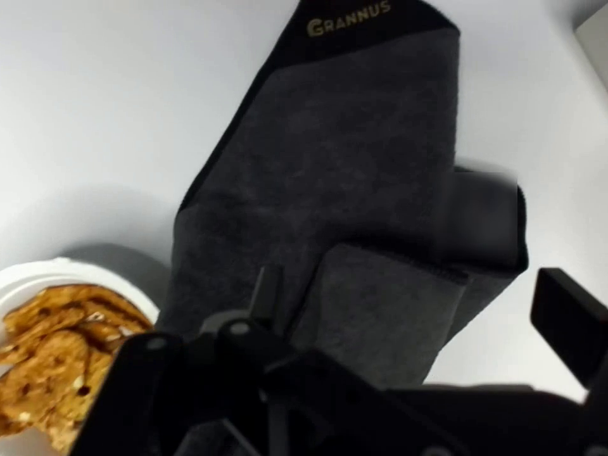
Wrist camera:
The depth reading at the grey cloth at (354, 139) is 0.27 m.
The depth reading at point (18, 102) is 0.33 m.
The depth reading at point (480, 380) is 0.30 m.
